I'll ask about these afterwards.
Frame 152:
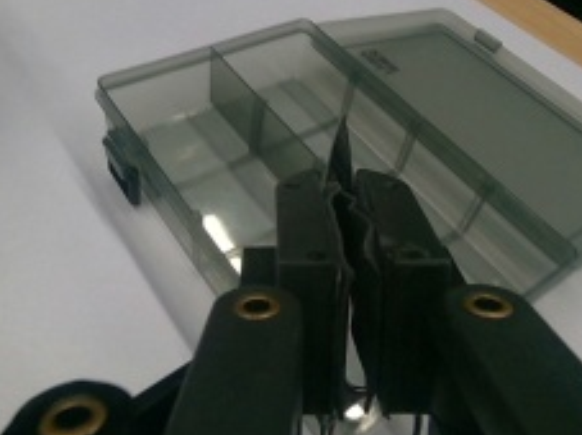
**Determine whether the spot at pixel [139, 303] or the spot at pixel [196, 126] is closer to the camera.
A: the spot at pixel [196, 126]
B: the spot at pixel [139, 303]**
B

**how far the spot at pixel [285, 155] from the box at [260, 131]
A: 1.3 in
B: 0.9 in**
B

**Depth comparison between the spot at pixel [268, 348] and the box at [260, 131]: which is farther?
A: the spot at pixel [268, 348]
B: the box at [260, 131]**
B

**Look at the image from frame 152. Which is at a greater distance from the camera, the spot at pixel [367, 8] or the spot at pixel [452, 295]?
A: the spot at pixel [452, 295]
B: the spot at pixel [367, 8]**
B

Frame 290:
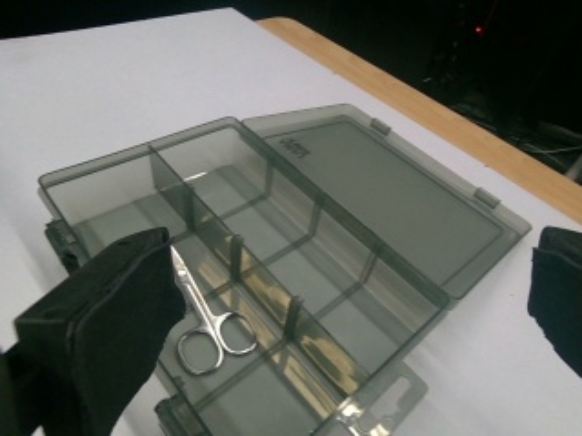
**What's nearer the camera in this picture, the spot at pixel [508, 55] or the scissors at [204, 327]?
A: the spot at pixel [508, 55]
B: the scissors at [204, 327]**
B

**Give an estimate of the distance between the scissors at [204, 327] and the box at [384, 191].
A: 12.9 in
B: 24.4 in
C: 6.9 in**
C

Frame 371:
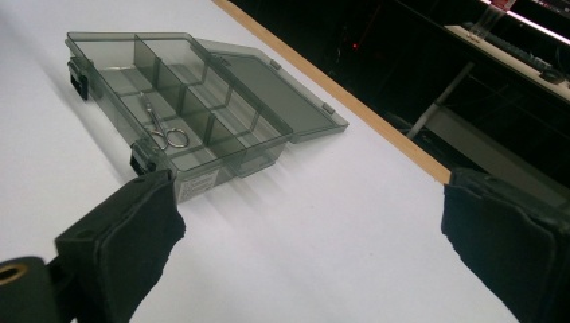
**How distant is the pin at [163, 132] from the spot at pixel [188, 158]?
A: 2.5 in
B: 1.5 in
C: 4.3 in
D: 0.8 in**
B

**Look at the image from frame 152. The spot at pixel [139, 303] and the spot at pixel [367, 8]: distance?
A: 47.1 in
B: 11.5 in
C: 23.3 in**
B

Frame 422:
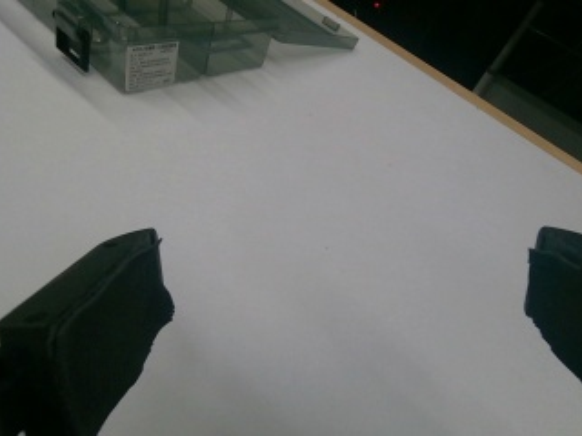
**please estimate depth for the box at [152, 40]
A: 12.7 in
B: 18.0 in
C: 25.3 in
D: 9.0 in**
D

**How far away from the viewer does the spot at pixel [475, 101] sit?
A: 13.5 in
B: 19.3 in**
B

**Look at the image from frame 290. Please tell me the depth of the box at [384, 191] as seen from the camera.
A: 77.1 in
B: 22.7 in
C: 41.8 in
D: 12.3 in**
D

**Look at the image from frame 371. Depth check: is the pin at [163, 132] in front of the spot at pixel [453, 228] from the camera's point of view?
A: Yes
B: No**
B

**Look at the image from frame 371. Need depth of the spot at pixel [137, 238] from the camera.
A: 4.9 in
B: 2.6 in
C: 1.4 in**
B

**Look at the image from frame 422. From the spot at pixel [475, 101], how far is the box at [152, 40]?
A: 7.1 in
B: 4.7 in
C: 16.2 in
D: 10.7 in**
C

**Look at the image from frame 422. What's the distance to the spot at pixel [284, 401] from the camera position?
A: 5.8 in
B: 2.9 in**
A

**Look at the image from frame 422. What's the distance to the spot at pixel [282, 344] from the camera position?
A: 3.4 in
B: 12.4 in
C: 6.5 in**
C

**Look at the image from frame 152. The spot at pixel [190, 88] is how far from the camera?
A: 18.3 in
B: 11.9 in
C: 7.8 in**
B

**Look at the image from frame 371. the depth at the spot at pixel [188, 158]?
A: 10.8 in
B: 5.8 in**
A

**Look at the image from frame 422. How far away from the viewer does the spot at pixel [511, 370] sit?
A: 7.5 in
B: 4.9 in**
A

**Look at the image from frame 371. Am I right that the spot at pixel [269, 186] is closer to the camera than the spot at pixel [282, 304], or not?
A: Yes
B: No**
B

